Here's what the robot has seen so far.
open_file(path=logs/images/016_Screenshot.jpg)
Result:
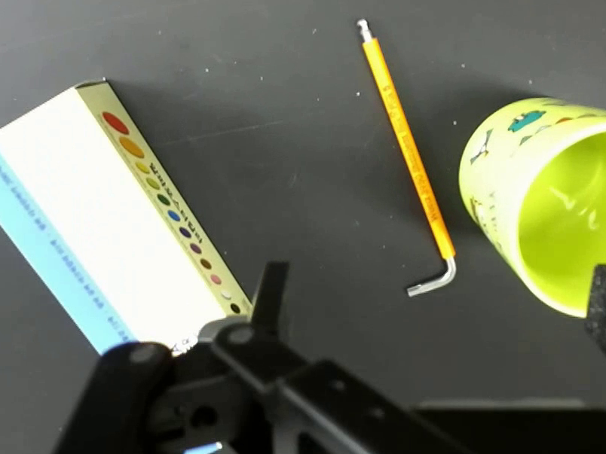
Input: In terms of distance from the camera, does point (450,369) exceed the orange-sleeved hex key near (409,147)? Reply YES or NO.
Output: YES
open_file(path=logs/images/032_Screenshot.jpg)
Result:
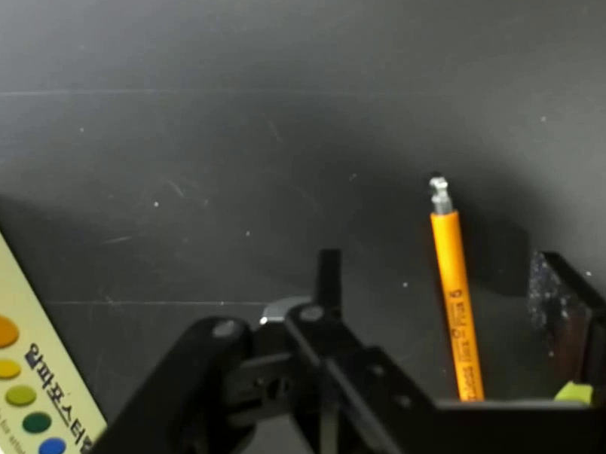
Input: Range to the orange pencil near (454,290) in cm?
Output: 17.0 centimeters
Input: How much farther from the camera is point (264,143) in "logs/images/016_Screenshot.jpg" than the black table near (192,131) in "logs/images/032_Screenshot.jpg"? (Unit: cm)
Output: 14.6 centimeters
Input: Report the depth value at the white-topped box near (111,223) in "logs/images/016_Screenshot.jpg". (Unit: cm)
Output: 28.3 centimeters
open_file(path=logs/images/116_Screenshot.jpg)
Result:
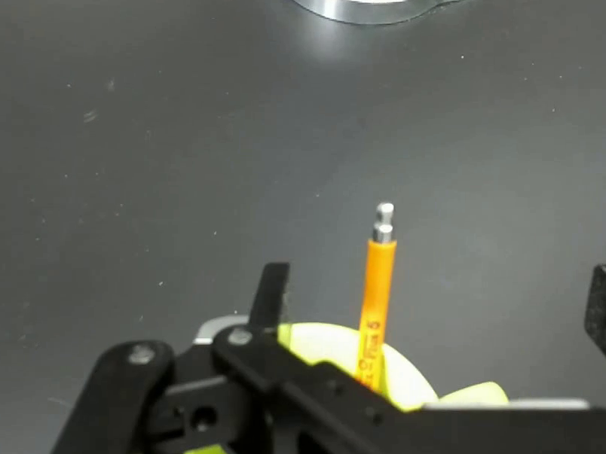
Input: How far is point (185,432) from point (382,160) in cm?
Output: 24.8 centimeters
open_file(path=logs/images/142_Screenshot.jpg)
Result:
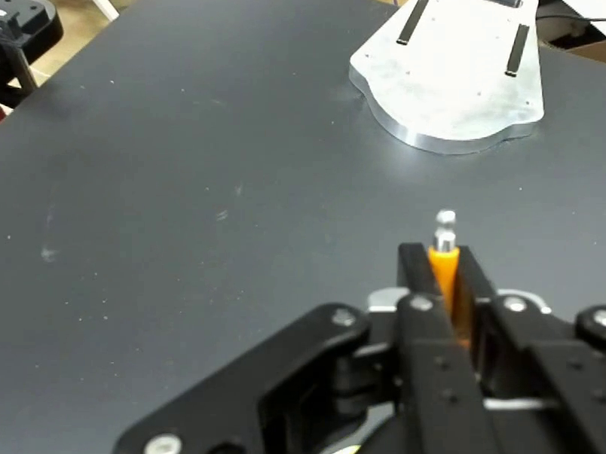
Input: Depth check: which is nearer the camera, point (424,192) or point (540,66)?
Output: point (424,192)
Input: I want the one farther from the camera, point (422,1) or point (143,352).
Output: point (422,1)
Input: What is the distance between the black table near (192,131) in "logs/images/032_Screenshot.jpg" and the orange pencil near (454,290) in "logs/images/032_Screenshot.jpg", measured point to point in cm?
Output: 9.3 centimeters
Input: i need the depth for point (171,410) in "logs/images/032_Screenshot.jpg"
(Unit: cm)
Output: 9.4 centimeters
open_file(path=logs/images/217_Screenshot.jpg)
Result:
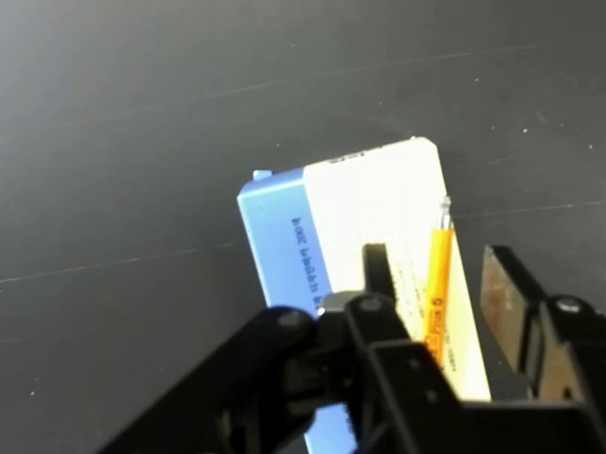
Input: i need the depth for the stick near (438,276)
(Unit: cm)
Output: 19.5 centimeters
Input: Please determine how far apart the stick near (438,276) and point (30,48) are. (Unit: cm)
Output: 19.1 centimeters
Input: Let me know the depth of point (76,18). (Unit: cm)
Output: 23.3 centimeters
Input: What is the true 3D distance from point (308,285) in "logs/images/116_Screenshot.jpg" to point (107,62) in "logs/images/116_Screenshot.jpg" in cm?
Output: 20.6 centimeters
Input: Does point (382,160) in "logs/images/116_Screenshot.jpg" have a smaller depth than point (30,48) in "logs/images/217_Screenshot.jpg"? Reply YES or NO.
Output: NO
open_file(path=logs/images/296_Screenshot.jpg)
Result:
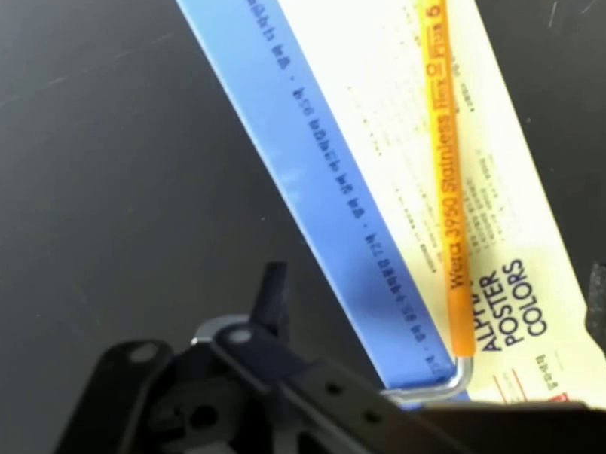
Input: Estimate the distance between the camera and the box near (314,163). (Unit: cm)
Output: 16.9 centimeters
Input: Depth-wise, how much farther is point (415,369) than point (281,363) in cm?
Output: 8.5 centimeters
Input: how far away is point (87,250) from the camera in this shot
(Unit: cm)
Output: 22.5 centimeters
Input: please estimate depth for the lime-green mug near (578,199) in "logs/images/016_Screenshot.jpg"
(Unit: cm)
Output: 29.8 centimeters
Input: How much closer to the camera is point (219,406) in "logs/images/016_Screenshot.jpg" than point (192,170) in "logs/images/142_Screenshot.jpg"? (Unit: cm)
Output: 35.1 centimeters
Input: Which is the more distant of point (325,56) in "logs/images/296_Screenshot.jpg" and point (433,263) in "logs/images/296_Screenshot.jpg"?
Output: point (433,263) in "logs/images/296_Screenshot.jpg"
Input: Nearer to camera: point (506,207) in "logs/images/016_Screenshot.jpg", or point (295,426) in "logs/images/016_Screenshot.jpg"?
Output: point (295,426) in "logs/images/016_Screenshot.jpg"
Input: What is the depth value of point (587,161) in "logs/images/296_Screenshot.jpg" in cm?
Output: 20.5 centimeters
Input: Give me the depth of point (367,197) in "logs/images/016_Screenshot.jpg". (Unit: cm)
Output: 31.9 centimeters
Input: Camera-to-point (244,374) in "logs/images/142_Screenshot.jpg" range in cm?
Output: 10.3 centimeters
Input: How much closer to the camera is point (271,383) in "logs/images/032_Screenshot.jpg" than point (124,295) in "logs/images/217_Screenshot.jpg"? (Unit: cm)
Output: 13.8 centimeters
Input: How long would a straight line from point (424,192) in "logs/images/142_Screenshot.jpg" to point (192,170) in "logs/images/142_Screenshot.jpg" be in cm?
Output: 19.5 centimeters
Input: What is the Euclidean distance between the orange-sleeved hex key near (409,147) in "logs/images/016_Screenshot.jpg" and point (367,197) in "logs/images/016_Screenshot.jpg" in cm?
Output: 3.8 centimeters
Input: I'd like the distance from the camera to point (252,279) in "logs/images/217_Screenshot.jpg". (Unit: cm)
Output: 25.0 centimeters
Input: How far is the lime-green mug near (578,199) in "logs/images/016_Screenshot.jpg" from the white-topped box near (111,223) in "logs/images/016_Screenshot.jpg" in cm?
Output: 24.9 centimeters
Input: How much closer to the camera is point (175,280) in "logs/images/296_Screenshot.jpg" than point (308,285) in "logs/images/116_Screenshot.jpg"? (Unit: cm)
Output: 6.2 centimeters
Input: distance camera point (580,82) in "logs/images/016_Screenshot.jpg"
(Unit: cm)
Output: 29.3 centimeters
